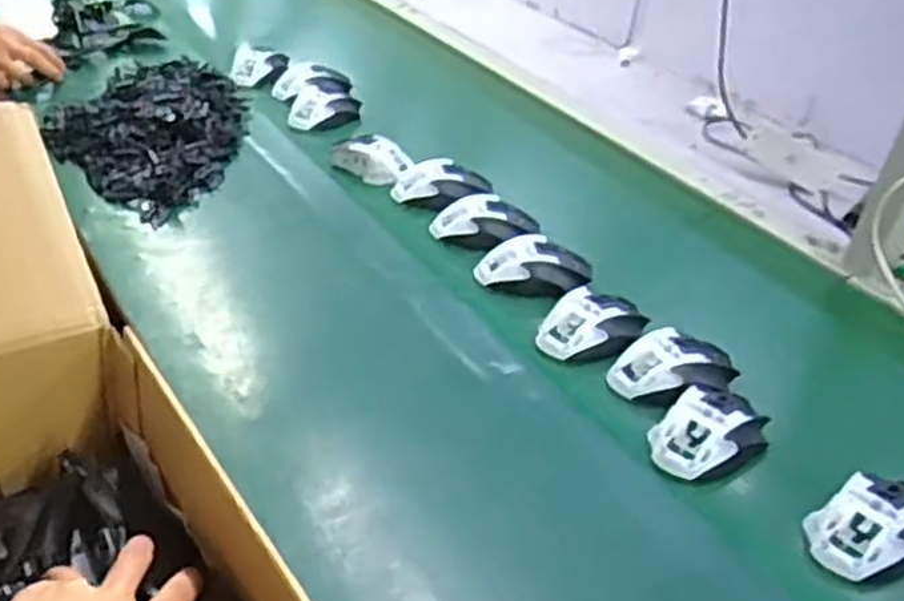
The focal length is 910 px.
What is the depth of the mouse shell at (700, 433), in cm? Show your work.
Opposite edges: (646, 438), (765, 438)
True size ≈ 9.3 cm
Size in the image = 765 - 646 = 119 px
Depth = focal length · true size / size in the image = 910 · 9.3 / 119 = 71.1 cm
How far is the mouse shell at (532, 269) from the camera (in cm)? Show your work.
Opposite edges: (473, 270), (592, 270)
True size ≈ 11.9 cm
Size in the image = 592 - 473 = 119 px
Depth = focal length · true size / size in the image = 910 · 11.9 / 119 = 91.0 cm
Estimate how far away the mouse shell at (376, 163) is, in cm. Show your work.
Opposite edges: (335, 145), (399, 176)
True size ≈ 8.6 cm
Size in the image = √((399 - 335)² + (176 - 145)²) = 71 px
Depth = focal length · true size / size in the image = 910 · 8.6 / 71 = 110.2 cm
